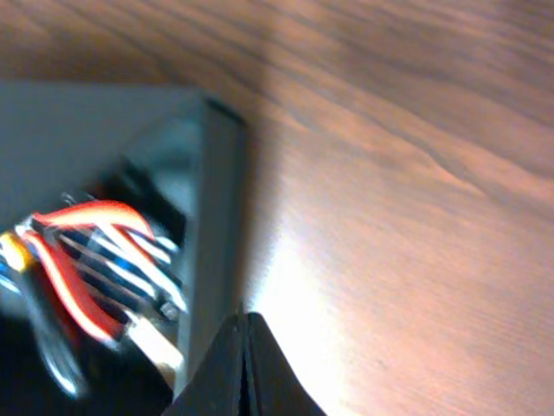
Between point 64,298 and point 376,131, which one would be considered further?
point 376,131

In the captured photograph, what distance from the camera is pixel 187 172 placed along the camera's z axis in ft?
0.75

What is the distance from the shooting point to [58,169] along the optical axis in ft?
0.41

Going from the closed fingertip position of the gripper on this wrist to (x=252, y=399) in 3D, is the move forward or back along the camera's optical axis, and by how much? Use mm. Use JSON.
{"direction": "back", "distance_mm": 35}

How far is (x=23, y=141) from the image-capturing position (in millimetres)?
136

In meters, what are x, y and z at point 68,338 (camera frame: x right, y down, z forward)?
(-0.109, 0.068, 0.186)

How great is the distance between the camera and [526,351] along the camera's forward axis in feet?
0.76

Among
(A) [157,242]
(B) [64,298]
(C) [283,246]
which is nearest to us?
(B) [64,298]

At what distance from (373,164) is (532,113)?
88 mm

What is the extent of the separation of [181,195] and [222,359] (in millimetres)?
172

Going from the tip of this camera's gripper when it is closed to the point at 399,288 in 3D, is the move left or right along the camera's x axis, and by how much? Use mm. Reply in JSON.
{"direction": "right", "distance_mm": 82}

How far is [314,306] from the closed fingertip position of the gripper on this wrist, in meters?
0.15

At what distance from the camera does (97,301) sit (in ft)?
0.69

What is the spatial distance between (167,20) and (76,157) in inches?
5.52

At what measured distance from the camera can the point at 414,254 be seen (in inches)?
9.05

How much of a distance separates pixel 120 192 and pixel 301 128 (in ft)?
0.39

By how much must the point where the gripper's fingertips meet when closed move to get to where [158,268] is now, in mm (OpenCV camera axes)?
(-58, 0, 114)

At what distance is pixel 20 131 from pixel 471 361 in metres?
0.27

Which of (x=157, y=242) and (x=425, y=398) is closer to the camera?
(x=157, y=242)

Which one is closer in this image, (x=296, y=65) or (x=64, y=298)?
(x=64, y=298)

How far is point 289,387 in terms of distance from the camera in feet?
0.20

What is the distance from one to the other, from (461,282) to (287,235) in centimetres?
10.4

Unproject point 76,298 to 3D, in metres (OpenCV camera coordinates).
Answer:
(-0.106, 0.048, 0.188)

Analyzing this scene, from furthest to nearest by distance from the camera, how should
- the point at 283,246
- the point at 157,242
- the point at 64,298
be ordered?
the point at 283,246
the point at 157,242
the point at 64,298

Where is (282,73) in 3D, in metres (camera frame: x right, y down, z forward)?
(0.003, -0.081, 0.225)

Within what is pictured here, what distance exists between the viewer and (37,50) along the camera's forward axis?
0.23 m

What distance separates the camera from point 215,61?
0.747 feet
